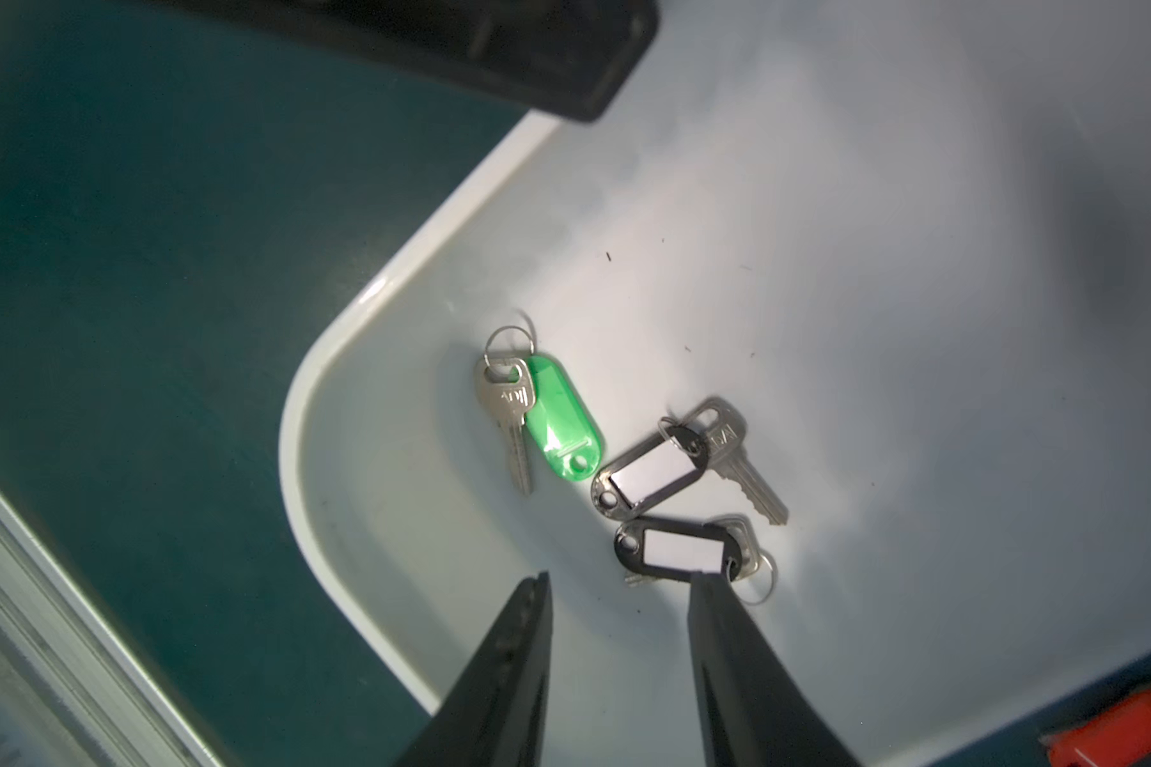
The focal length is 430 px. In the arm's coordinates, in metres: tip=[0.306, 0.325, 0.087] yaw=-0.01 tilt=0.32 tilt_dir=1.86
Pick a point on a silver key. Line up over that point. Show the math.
Silver key: at (508, 401)
Going straight down, the gripper lands at: (640, 488)
Error right in the picture: about -0.050 m
Error up in the picture: about 0.030 m
Picture right, in the arm's axes = (cos(yaw), sin(yaw)) = (cos(-0.01), sin(-0.01)) = (1.000, -0.010)
Picture up, in the arm's axes = (-sin(yaw), cos(yaw)) = (0.010, 1.000)
Move = error right * picture right + error up * picture up = -0.050 * (1.000, -0.010) + 0.030 * (0.010, 1.000) = (-0.050, 0.030) m
New position = tip + move = (0.306, 0.325) + (-0.050, 0.030) = (0.256, 0.355) m
Distance to move = sqrt((-0.050)^2 + 0.030^2) = 0.058 m
Lined up already (within 0.02 m)? 0.058 >= 0.02, so no
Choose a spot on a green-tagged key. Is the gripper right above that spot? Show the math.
Green-tagged key: at (559, 427)
Going straight down, the gripper lands at: (640, 488)
Error right in the picture: about -0.031 m
Error up in the picture: about 0.022 m
Picture right, in the arm's axes = (cos(yaw), sin(yaw)) = (cos(-0.01), sin(-0.01)) = (1.000, -0.010)
Picture up, in the arm's axes = (-sin(yaw), cos(yaw)) = (0.010, 1.000)
Move = error right * picture right + error up * picture up = -0.031 * (1.000, -0.010) + 0.022 * (0.010, 1.000) = (-0.031, 0.022) m
New position = tip + move = (0.306, 0.325) + (-0.031, 0.022) = (0.275, 0.347) m
Distance to move = sqrt((-0.031)^2 + 0.022^2) = 0.038 m
Lined up (within 0.02 m)? 0.038 >= 0.02, so no
